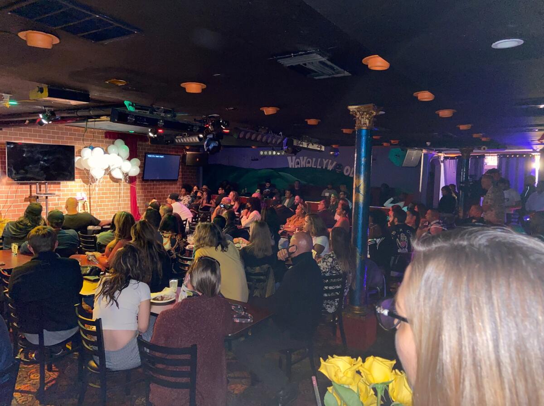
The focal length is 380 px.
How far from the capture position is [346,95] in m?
4.51

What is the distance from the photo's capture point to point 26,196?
8.45 m

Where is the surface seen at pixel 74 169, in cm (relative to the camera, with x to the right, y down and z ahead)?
(-480, -80, 911)

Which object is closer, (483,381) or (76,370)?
(483,381)

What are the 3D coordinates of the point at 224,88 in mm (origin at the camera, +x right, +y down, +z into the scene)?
(-552, -1330, 4336)

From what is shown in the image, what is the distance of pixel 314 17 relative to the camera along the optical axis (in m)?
2.29

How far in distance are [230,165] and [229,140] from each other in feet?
9.67

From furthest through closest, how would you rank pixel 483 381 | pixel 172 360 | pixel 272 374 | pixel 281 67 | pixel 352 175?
pixel 352 175 → pixel 281 67 → pixel 272 374 → pixel 172 360 → pixel 483 381

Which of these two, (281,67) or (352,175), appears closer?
(281,67)

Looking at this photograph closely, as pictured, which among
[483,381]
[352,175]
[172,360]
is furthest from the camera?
[352,175]

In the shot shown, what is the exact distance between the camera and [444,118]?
6168 millimetres

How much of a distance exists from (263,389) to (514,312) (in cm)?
325

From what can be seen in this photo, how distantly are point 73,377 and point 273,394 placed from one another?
6.15 feet

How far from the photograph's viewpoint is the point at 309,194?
1402 cm

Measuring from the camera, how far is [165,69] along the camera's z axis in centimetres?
358

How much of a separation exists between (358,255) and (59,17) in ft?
11.2

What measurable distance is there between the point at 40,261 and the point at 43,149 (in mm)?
6652

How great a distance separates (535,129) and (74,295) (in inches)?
323

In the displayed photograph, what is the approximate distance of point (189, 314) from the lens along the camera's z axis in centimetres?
223

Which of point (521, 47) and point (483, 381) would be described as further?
point (521, 47)

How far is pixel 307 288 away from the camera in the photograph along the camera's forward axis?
3.10 metres

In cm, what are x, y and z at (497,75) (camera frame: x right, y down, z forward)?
(188, -106, 314)

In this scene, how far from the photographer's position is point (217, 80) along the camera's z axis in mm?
3996
